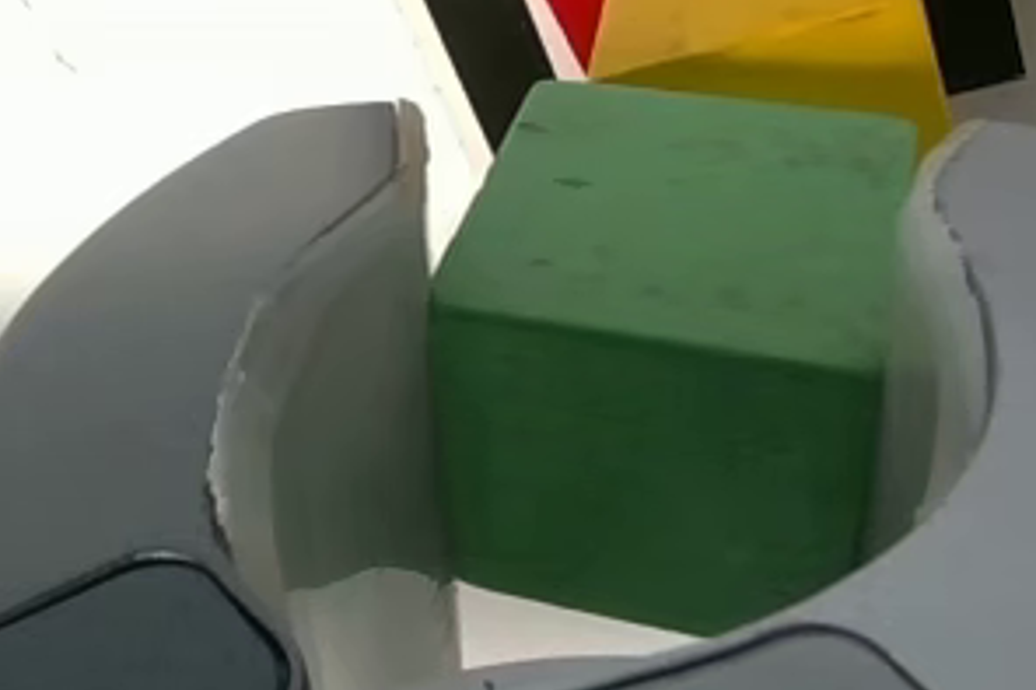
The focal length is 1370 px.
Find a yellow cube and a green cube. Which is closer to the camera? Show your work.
Yellow cube: at (778, 1), depth ≈ 16.6 cm
Green cube: at (663, 288), depth ≈ 11.5 cm
Comparison: 11.5 < 16.6
Answer: green cube
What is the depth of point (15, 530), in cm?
7.8
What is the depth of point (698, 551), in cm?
12.0
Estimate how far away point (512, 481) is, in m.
0.123
